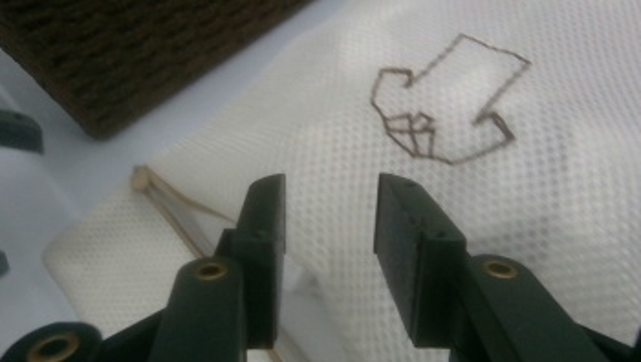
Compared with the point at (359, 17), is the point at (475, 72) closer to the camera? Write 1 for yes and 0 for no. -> 1
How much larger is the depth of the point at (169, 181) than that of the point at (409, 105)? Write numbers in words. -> Four centimetres.
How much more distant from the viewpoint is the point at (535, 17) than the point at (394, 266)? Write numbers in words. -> Ten centimetres.
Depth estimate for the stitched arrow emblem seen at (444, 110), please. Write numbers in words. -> Sixteen centimetres.
